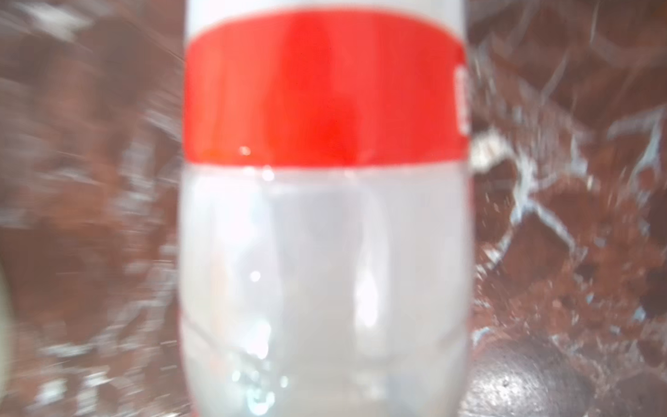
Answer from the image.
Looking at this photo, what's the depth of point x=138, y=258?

Approx. 0.237 m.

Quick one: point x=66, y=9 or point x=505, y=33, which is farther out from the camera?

Point x=66, y=9.

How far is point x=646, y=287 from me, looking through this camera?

Approx. 0.176 m.

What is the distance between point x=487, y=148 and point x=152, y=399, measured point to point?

Approx. 0.296 m.

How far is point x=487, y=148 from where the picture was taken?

Approx. 0.188 m.

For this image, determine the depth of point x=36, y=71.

Approx. 0.251 m.

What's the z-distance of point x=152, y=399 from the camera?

Approx. 0.239 m.

